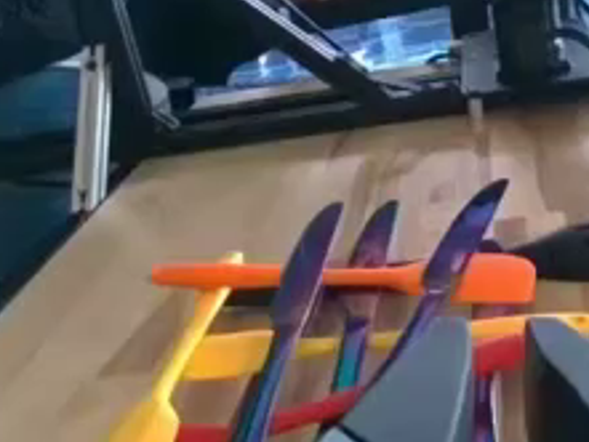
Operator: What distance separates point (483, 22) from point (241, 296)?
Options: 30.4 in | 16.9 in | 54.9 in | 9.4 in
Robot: 16.9 in
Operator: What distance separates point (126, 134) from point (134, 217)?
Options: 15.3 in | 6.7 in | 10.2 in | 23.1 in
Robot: 6.7 in
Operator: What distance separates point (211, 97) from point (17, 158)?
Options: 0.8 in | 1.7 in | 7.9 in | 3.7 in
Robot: 7.9 in
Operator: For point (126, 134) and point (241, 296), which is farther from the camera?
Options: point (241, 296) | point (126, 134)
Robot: point (126, 134)
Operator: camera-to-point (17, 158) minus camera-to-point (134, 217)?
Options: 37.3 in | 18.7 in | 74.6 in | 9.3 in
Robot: 9.3 in
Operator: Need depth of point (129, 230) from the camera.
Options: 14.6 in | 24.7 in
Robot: 24.7 in
